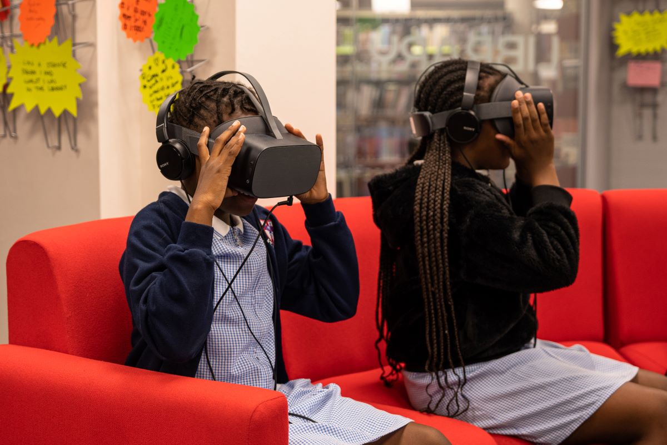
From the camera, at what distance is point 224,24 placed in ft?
6.28

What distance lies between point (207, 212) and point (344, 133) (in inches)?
123

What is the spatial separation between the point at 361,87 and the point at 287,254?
9.46 feet

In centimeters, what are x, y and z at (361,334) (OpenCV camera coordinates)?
(7, 29, 188)

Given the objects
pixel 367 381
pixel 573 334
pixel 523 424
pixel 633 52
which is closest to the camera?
pixel 523 424

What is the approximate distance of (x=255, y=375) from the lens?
1301mm

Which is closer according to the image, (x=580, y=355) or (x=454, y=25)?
(x=580, y=355)

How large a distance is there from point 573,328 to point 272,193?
1.28 metres

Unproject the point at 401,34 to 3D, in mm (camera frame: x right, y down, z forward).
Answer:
(391, -1087, 4215)

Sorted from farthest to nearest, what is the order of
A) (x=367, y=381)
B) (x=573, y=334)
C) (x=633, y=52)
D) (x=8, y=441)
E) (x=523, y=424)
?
(x=633, y=52), (x=573, y=334), (x=367, y=381), (x=523, y=424), (x=8, y=441)

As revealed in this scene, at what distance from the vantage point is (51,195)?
2207 mm

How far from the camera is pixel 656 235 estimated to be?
214cm

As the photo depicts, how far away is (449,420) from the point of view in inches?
58.6

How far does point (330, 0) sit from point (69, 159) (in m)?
0.90

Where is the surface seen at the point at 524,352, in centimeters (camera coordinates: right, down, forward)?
(41, 28, 157)

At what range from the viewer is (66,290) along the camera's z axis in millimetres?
1323

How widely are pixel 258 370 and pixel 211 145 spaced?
41 cm

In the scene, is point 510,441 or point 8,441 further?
point 510,441

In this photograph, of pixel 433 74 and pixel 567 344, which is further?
pixel 567 344

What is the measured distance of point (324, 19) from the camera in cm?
207

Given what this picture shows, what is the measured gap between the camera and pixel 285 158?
47.0 inches

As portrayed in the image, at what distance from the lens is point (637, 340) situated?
215 cm

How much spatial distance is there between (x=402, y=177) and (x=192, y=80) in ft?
1.68
